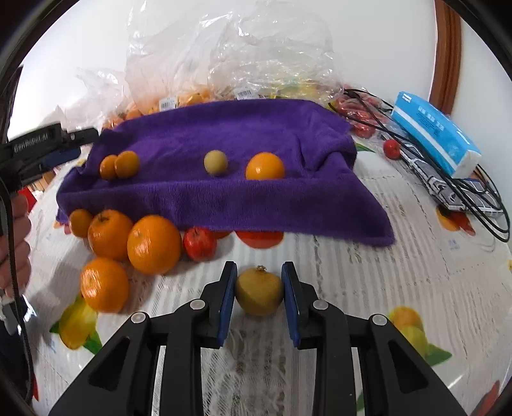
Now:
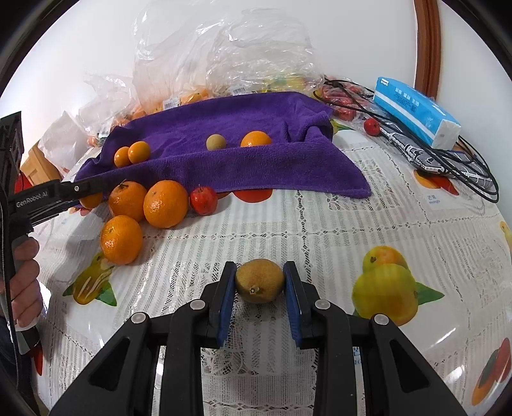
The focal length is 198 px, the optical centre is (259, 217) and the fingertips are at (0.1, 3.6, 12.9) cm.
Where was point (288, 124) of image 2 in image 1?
[301, 141]
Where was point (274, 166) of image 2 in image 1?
[287, 205]
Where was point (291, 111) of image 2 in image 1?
[304, 124]
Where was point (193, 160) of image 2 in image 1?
[187, 192]
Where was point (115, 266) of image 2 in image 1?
[100, 313]
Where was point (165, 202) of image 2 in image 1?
[153, 246]
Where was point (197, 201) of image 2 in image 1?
[192, 247]
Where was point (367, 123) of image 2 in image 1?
[387, 144]
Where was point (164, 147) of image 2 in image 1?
[156, 157]
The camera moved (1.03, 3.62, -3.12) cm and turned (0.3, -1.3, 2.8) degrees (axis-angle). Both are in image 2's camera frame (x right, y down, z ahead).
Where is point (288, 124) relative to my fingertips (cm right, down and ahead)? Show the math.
Same point in image 1: (301, 141)
Lens distortion: too large to triangulate
Depth by eye ≈ 25.0 cm
Right of the camera ≈ 4.0 cm
Down from the camera ≈ -12.9 cm
From the fingertips = (right, down, depth) - fingertips = (4.0, -12.9, 25.0) - (0.1, 3.6, 12.9) = (3.9, -16.5, 12.1) cm
If I closed now, would that point be between the fingertips? no
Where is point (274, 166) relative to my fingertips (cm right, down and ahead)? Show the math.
Same point in image 1: (287, 205)
Lens distortion: small
With the camera's turn undone = (287, 205) rotated by (-0.3, 1.3, -2.8) degrees = (291, 205)
Disparity in y = 205 - 166 = 39 px
Pixels from centre = 205 - 217 = -12 px
Depth = (focal length * move down - pixels from centre * move ahead) / disparity = (198 * 3.62 - (-12) * (-3.12)) / 39 = (716.76 - 37.44) / 39 = 679.32 / 39 = 17.4 cm
Right of the camera = (x - centre x) * depth / focal length = (274 - 259) * 17.4 / 198 = 1.3 cm
Down from the camera = (y - centre y) * depth / focal length = (166 - 217) * 17.4 / 198 = -4.5 cm
From the fingertips = (right, down, depth) - fingertips = (1.3, -4.5, 17.4) - (0.1, 3.6, 12.9) = (1.2, -8.1, 4.5) cm
If I closed now, would that point be between the fingertips? no
